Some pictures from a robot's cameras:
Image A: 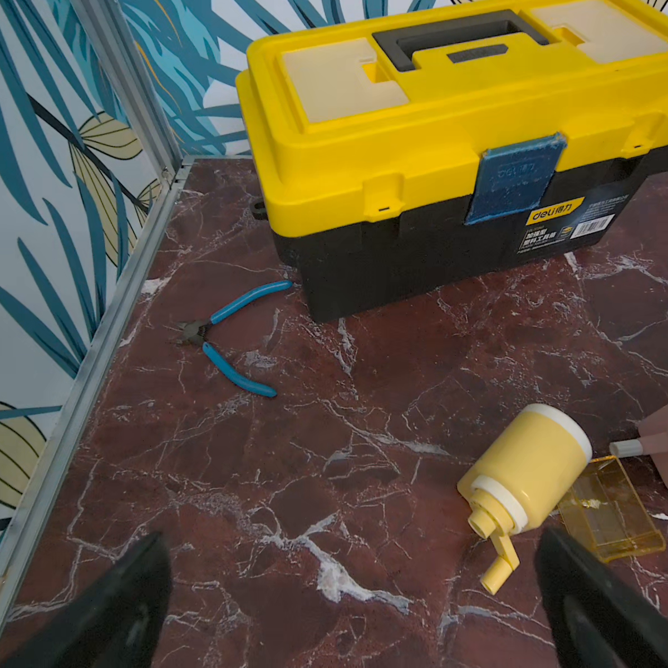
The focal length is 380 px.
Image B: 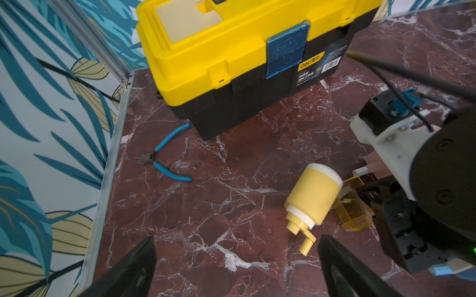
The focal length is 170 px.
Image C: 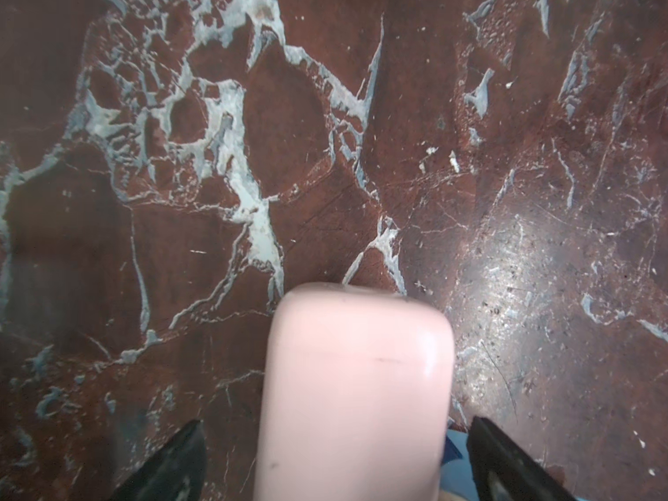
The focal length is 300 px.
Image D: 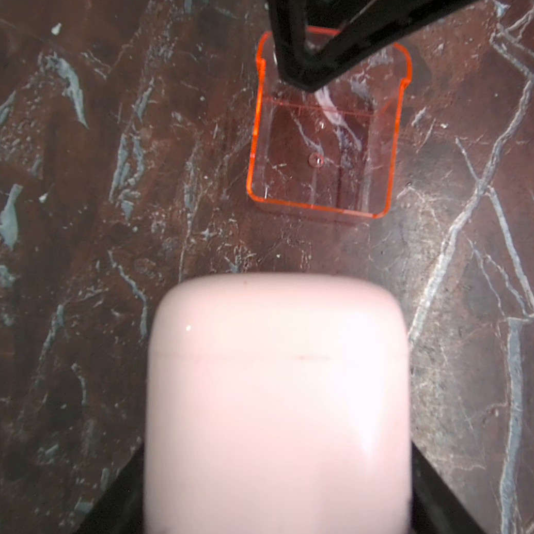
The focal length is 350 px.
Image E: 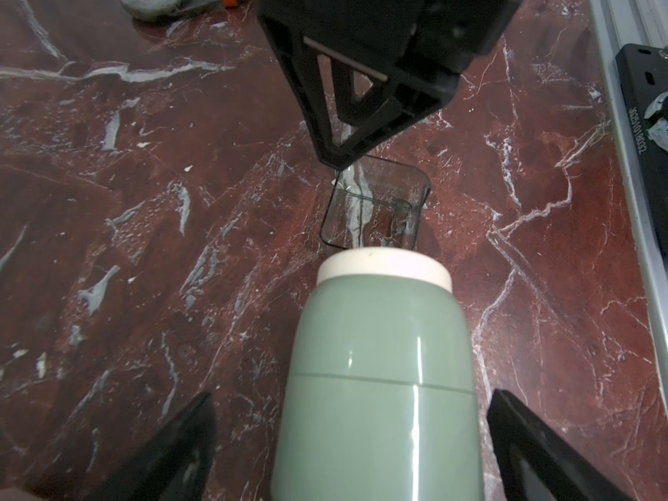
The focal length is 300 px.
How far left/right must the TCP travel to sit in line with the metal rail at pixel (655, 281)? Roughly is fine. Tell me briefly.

Best guess: 184 mm to the right.

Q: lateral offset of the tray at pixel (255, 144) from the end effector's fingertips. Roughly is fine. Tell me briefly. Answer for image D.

About 9 mm to the left.

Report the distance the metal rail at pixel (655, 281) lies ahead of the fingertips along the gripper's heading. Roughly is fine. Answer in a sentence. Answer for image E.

The metal rail at pixel (655, 281) is 86 mm ahead.

